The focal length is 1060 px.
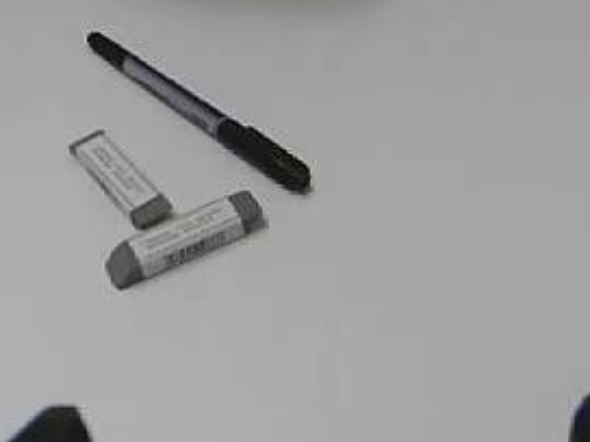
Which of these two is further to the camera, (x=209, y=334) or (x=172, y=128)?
(x=172, y=128)

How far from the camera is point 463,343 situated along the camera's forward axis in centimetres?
39.5

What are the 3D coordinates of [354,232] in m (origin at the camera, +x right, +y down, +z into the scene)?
(0.024, 0.005, 0.432)

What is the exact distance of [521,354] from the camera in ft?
1.282

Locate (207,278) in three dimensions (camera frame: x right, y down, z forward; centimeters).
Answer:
(-3.5, 2.3, 42.2)

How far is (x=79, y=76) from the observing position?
0.499m

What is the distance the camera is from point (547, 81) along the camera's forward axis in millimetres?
481

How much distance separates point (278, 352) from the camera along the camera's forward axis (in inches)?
15.67

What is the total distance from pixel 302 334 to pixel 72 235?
4.21 inches

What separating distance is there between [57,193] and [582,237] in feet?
0.715

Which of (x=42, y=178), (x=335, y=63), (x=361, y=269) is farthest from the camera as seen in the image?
(x=335, y=63)

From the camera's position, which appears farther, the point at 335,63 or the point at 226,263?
the point at 335,63

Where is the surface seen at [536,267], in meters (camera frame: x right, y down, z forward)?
(0.095, 0.018, 0.415)

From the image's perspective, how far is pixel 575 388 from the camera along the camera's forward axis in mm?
380

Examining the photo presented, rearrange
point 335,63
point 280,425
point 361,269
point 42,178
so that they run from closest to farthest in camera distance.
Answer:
point 280,425
point 361,269
point 42,178
point 335,63

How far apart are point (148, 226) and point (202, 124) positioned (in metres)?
0.057

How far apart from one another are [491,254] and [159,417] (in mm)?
144

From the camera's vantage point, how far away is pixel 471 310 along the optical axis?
405 mm

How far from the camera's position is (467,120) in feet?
1.537

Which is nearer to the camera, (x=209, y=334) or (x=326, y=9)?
(x=209, y=334)

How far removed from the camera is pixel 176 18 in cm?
52.2

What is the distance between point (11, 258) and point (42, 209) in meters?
0.027

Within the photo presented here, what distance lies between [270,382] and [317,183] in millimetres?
98
